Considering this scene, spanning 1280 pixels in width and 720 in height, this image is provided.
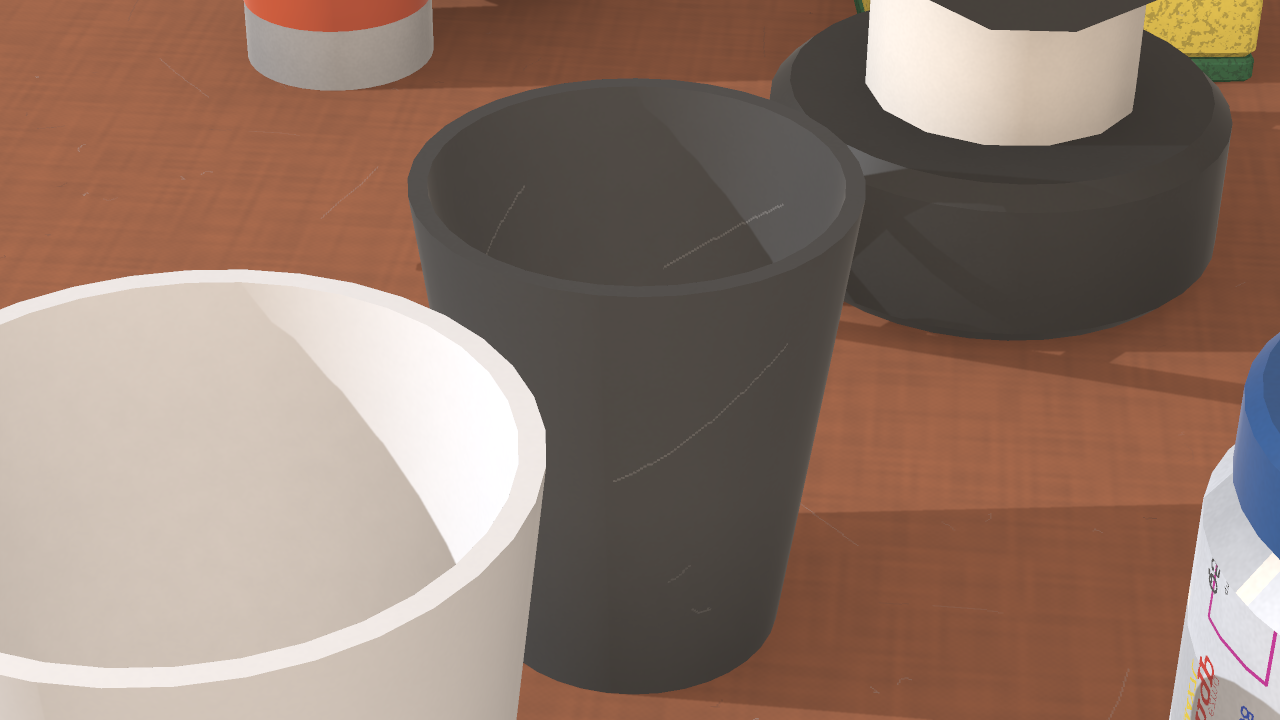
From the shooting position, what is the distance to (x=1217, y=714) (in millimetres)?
327

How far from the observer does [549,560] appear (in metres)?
0.401

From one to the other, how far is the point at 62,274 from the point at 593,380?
0.623 ft

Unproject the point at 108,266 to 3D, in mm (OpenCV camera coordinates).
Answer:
(-109, -19, 529)

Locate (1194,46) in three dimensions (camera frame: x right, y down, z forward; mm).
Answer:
(129, -73, 600)

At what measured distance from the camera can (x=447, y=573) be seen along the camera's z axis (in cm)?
25.9

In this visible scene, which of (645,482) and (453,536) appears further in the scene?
(645,482)

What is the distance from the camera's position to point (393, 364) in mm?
305

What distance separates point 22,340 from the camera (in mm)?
301

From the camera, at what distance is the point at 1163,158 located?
499 mm

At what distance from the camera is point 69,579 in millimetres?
317

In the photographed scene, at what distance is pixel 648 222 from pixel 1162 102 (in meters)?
0.141

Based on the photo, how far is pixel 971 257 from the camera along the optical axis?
49.4 cm

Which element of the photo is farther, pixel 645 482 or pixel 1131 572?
pixel 1131 572

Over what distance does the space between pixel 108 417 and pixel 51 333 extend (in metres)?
0.014

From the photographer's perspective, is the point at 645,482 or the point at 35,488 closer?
the point at 35,488

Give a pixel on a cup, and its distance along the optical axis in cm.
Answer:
(650,368), 37.2 cm

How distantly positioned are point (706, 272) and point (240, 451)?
0.428 ft
